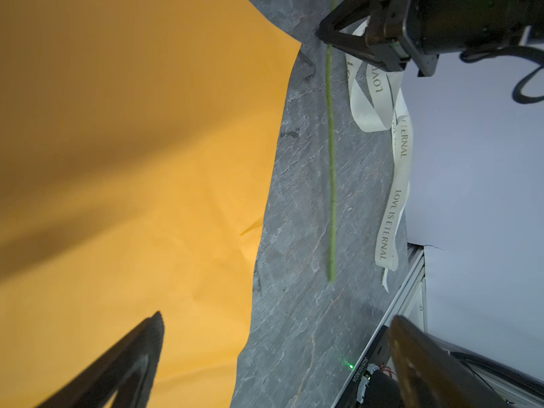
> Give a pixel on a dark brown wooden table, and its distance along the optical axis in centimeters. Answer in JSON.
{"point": null, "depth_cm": null}
> Point to the cream printed ribbon, then give the depth in centimeters. Answer in JSON.
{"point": [395, 197], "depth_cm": 37.9}
